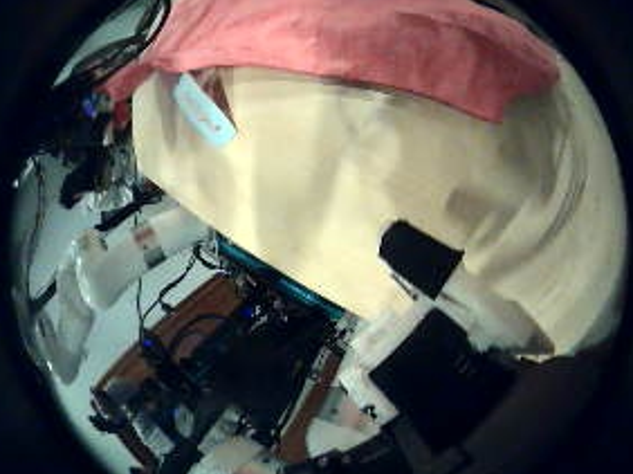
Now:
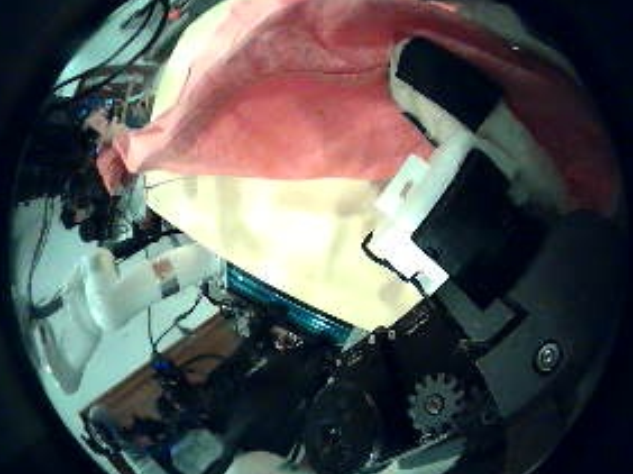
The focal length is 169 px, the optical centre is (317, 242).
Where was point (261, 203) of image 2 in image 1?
[235, 157]
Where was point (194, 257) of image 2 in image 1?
[179, 222]
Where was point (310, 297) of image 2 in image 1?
[295, 273]
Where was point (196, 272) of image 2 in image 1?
[182, 239]
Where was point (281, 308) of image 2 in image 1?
[272, 275]
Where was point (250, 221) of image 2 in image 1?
[225, 180]
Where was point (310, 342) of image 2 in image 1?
[304, 312]
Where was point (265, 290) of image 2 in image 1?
[251, 259]
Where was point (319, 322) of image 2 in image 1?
[311, 294]
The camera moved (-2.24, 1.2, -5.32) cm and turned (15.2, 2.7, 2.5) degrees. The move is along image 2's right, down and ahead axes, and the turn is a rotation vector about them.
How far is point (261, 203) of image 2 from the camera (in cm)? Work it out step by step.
Same point in image 1: (235, 157)
Lens distortion: too large to triangulate
Depth by eye ≈ 23.2 cm
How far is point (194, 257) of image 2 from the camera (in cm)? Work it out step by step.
Same point in image 1: (179, 222)
Lens distortion: too large to triangulate
Depth by eye ≈ 32.8 cm
